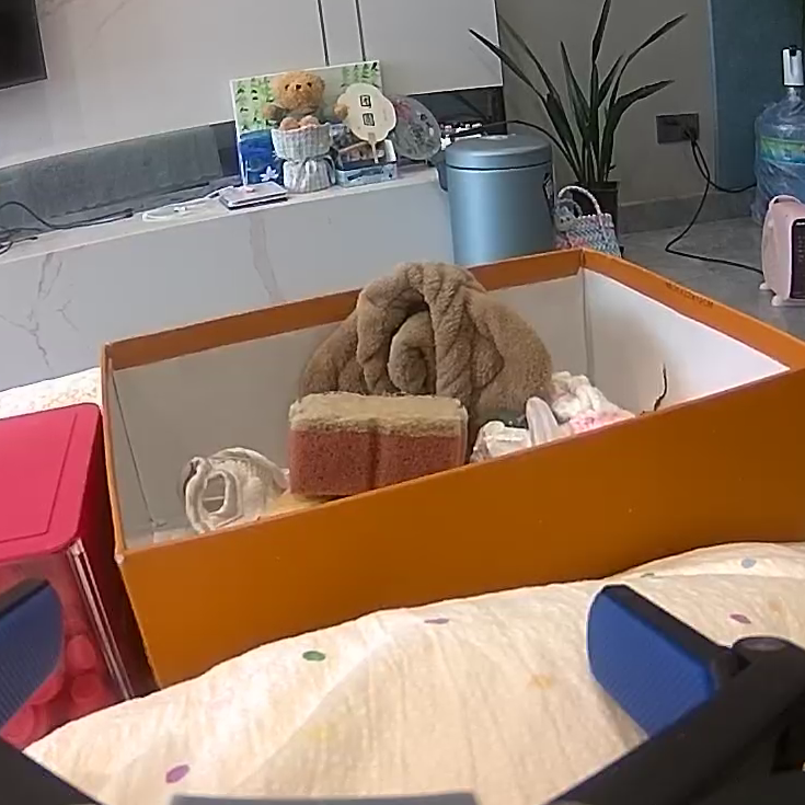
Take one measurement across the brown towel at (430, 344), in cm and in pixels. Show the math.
True size ~ 11.3 cm
Edges: (343, 322), (550, 376)
Size in the image = sqrt((550 - 343)**2 + (376 - 322)**2) = 214 px
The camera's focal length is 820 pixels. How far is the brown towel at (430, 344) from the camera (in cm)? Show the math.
Depth = focal length * true size / size in the image = 820 * 11.3 / 214 = 43.3 cm
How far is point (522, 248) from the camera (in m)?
1.74
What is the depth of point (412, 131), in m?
1.99
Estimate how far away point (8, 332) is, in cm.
177.8
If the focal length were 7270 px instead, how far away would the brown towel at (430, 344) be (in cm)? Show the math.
Depth = focal length * true size / size in the image = 7270 * 11.3 / 214 = 383.9 cm
